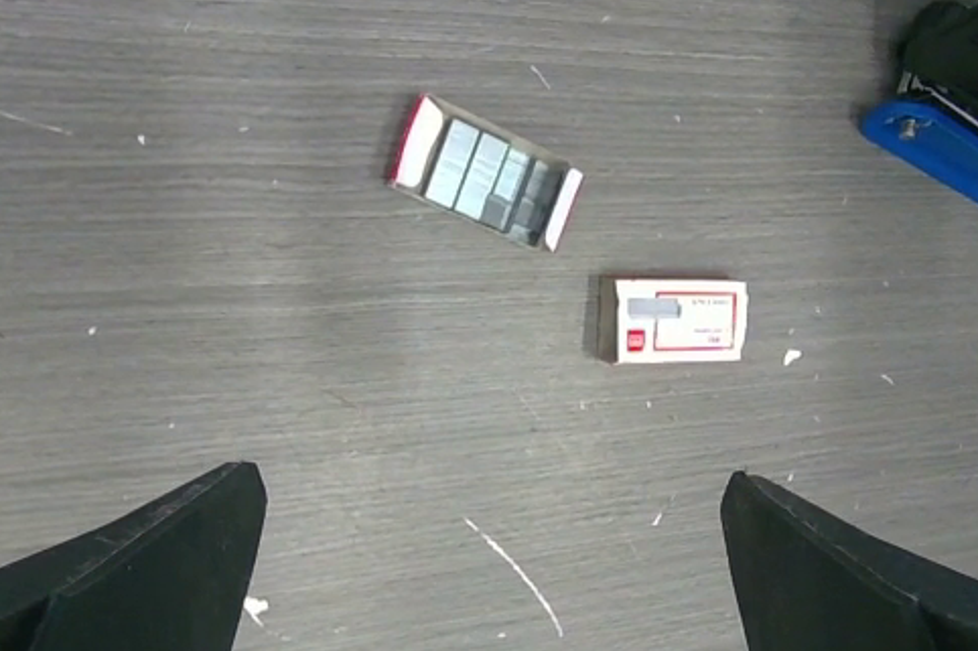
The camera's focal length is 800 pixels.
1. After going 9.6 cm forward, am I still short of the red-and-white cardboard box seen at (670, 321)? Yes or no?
Yes.
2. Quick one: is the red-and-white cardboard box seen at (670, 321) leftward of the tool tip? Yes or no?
No.
